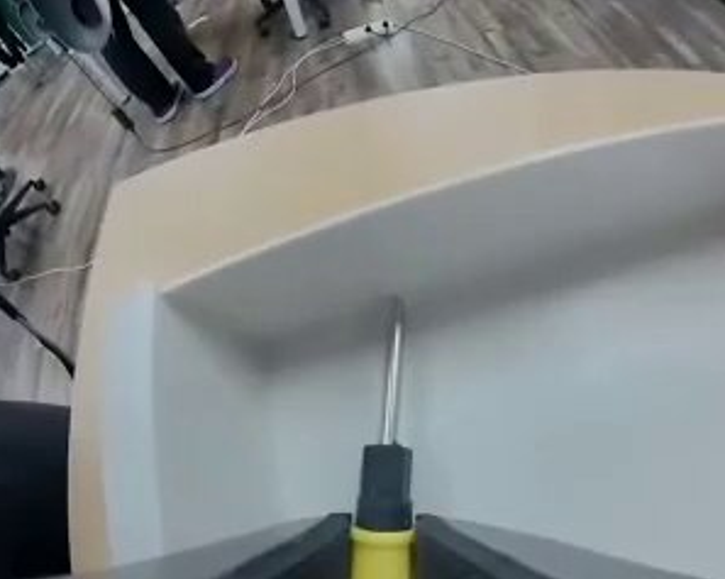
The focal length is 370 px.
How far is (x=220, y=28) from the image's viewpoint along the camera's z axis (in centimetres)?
204.6

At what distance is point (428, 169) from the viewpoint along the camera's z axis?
0.557ft

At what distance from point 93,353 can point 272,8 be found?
2.269 metres

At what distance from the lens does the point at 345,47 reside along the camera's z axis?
160.1cm

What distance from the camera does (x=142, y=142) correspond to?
1.632 meters

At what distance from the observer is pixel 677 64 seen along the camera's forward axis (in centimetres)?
121.2

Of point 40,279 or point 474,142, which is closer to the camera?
point 474,142

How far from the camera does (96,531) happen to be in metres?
0.130

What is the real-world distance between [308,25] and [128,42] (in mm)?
916

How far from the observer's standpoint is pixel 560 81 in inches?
7.18

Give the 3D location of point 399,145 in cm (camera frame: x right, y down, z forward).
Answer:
(1.8, -7.3, 18.1)

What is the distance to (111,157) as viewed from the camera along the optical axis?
1655 millimetres

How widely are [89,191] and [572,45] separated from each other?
7.598 ft

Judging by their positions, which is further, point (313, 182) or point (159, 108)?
point (159, 108)

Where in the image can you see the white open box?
(648, 431)

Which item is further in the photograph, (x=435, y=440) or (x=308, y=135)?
(x=308, y=135)

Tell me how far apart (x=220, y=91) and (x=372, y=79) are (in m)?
0.758

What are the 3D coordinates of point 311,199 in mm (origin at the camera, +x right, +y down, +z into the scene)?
(-25, -44, 177)
